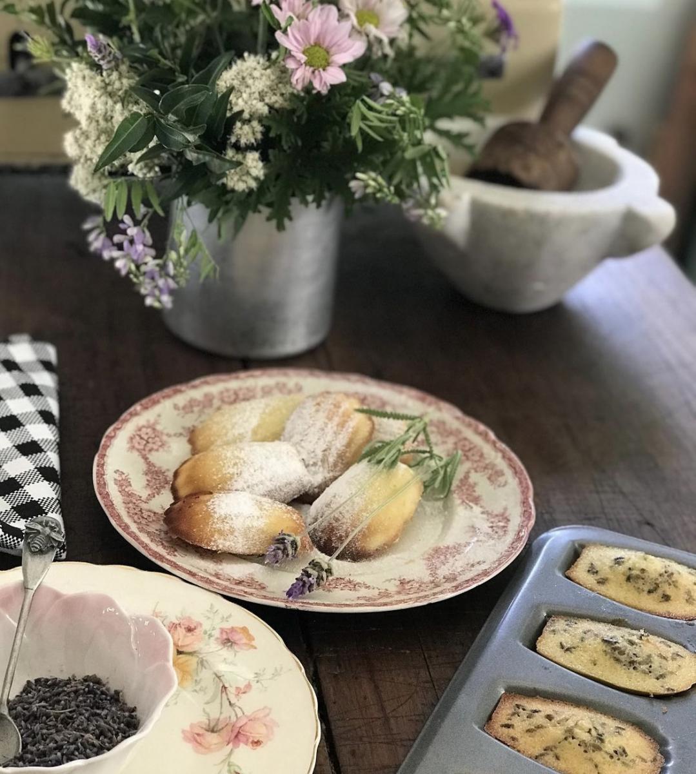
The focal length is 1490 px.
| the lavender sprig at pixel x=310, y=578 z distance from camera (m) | 0.783 |
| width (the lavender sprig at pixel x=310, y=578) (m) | 0.013 |
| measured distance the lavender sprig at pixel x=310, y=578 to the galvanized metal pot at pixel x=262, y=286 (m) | 0.302 |
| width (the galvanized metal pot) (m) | 0.124 |
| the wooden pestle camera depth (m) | 1.155 |
